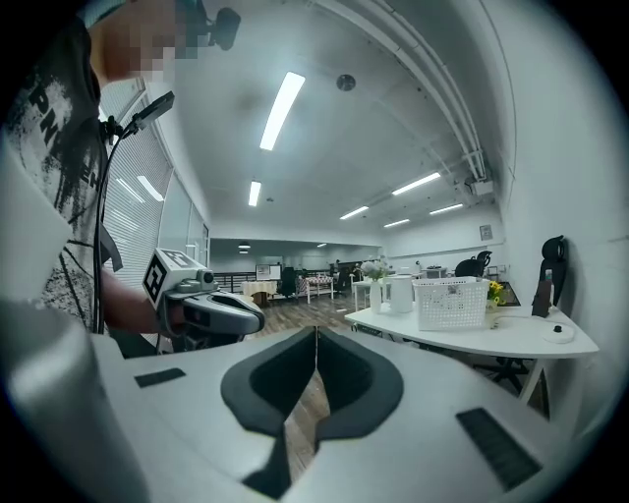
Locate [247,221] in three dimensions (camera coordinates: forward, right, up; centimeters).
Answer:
(481.1, -239.2, 109.6)

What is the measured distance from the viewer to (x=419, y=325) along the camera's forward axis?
0.56 meters

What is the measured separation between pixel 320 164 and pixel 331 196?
180.0 cm

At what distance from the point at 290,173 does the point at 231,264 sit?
3.84 m

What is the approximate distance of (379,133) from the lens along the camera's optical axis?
2.43 m

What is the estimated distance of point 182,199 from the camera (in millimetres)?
1845

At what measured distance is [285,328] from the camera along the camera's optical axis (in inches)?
103.00

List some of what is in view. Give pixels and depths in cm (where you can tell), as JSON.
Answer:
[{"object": "jug", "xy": [402, 294], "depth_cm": 86.8}, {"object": "white basket", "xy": [450, 302], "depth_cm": 49.4}, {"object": "white desk", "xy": [512, 340]}, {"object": "bare forearm", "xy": [128, 302]}]

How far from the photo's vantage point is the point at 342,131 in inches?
96.96

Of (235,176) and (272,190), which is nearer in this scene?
(235,176)

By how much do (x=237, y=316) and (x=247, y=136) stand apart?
3.53 m

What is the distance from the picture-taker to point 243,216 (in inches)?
187.21

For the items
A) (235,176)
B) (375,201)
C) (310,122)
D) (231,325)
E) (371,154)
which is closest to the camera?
(231,325)

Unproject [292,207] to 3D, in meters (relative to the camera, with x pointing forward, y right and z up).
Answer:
(5.705, -0.950, 1.802)

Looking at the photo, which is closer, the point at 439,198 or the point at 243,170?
the point at 243,170

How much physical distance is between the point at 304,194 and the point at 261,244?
246.1 centimetres

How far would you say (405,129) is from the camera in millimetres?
2220

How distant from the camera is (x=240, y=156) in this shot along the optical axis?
2902mm
